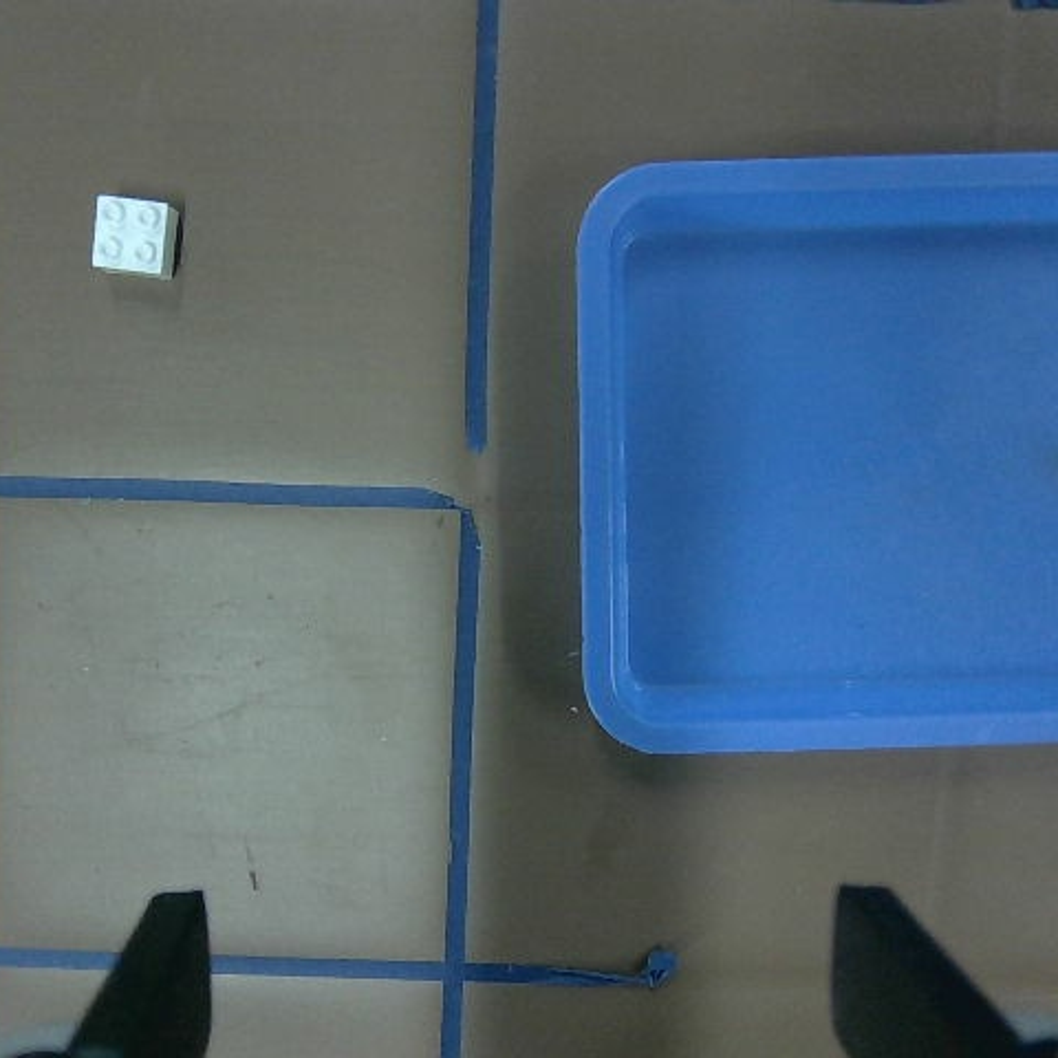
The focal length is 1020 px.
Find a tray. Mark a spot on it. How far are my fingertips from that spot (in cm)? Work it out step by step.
Where the fingertips would meet: pixel (525, 899), depth: about 16.0 cm
Tray: pixel (865, 369), depth: about 48.4 cm
Forward = object depth - fingertip depth = 48.4 - 16.0 = 32.4 cm
Right of the fingertips: about 18.5 cm
Down from the fingertips: about -13.4 cm
Distance = sqrt(forward^2 + right^2 + down^2) = sqrt(32.4^2 + 18.5^2 + (-13.4)^2) = 39.6 cm
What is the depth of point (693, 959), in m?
0.515
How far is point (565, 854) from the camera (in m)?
0.511
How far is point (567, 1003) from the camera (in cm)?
51.8
